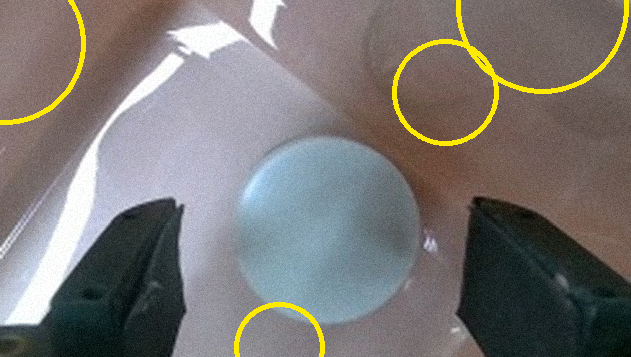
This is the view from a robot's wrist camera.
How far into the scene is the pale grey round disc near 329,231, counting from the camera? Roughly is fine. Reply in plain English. It's 17cm away.
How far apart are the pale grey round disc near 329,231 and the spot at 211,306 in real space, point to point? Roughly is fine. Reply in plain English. About 4cm.
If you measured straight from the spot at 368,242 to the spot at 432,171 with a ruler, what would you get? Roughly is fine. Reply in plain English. Estimated: 3cm.
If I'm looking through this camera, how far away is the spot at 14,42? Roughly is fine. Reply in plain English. Its depth is about 16cm.
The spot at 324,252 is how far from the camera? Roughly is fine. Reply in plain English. Close to 17cm.
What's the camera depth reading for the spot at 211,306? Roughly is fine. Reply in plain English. That's 17cm.
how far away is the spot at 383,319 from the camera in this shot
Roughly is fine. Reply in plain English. It's 18cm away.
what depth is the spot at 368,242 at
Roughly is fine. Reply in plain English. Close to 17cm.
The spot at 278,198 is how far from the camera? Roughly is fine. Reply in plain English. Somewhere near 16cm.
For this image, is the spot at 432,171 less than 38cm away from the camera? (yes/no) Yes.
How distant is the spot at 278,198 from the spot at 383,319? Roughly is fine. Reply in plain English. Around 5cm, point to point.
